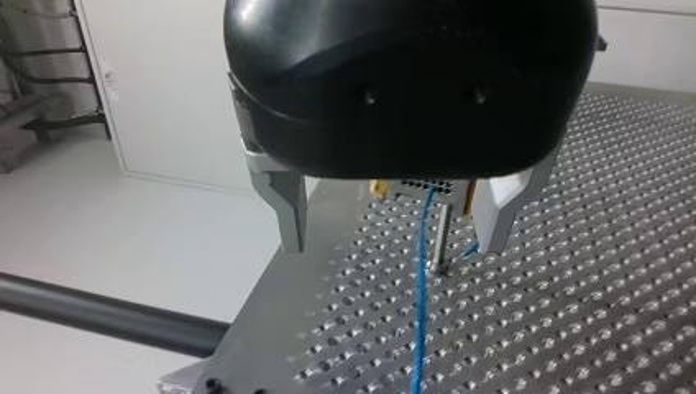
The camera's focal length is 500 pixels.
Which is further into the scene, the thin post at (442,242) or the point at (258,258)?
The point at (258,258)

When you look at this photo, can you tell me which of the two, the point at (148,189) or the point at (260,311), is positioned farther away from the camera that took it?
The point at (148,189)

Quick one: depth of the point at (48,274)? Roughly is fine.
About 137 cm

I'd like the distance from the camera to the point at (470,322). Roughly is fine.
About 36 cm

